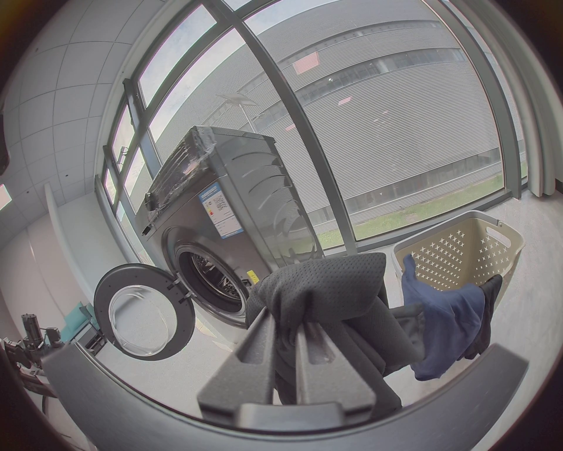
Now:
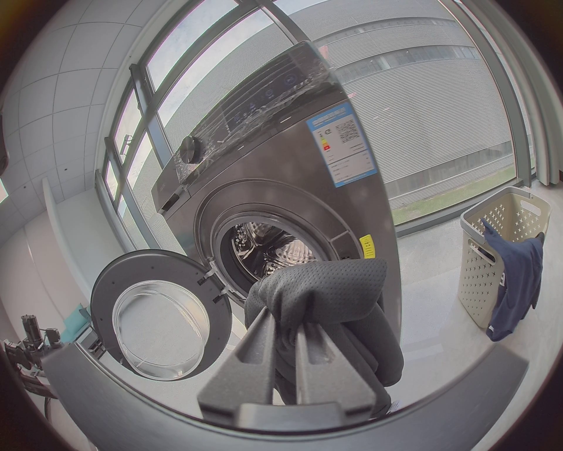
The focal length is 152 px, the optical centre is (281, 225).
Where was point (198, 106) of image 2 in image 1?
[183, 126]
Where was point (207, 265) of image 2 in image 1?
[175, 275]
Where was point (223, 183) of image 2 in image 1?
[171, 226]
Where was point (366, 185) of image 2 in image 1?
[240, 238]
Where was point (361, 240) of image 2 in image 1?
[248, 273]
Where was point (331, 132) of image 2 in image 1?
[212, 204]
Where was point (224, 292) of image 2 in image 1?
[188, 295]
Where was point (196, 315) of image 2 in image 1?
[166, 312]
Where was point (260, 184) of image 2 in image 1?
[188, 230]
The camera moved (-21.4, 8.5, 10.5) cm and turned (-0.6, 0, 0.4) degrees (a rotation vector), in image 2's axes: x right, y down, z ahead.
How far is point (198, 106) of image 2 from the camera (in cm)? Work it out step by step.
Match in image 1: (183, 126)
Lens distortion: too large to triangulate
Estimated depth ≈ 97.5 cm
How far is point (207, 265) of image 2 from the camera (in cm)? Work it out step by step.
Match in image 1: (175, 275)
Lens distortion: too large to triangulate
Estimated depth ≈ 46.1 cm
